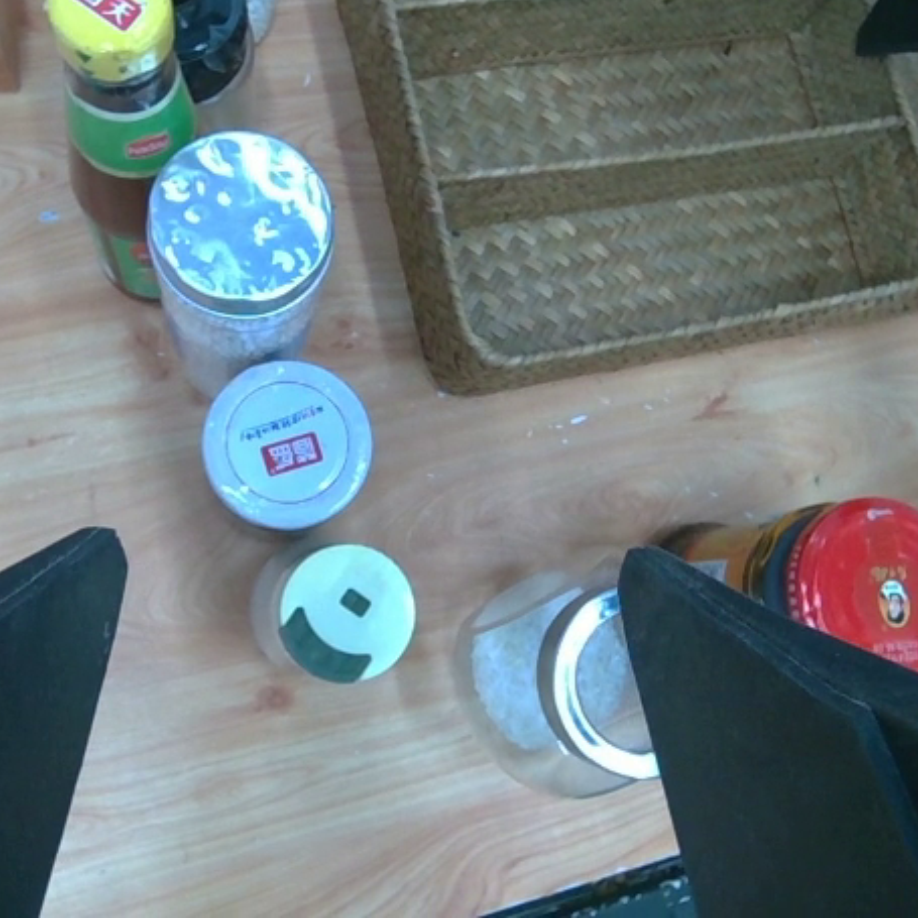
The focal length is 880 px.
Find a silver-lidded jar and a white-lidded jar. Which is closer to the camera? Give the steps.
Silver-lidded jar: pixel (239, 206), depth ≈ 26.6 cm
White-lidded jar: pixel (287, 434), depth ≈ 31.3 cm
Depths: 26.6 < 31.3
Closer to the camera: silver-lidded jar
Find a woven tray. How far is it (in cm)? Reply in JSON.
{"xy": [684, 182], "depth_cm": 43.7}
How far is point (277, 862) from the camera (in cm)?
37.9
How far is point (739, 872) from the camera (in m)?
0.098
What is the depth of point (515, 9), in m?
0.410
